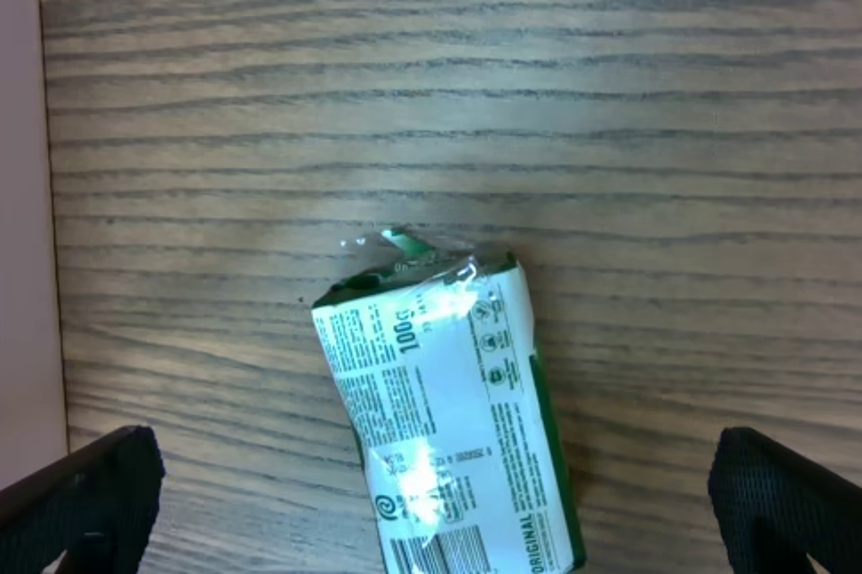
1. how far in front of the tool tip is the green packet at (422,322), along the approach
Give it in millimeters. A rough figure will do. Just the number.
55
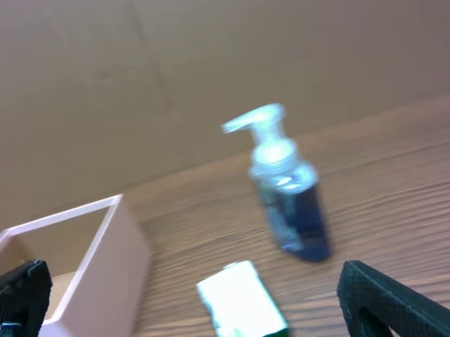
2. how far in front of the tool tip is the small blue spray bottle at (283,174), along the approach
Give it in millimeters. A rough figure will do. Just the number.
190
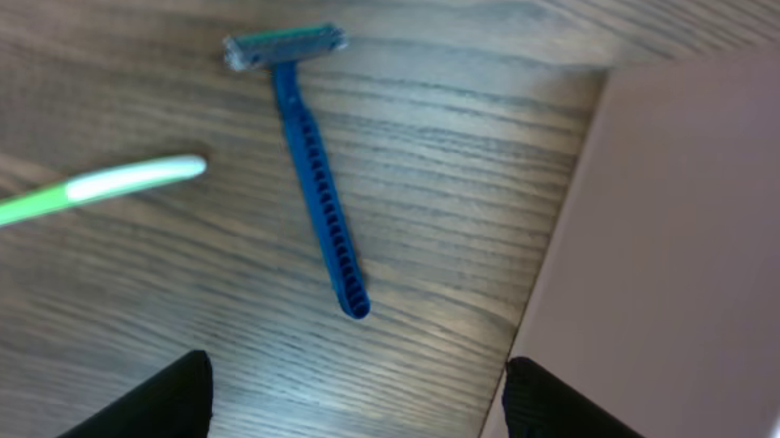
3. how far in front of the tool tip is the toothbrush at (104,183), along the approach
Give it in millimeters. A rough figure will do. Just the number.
78
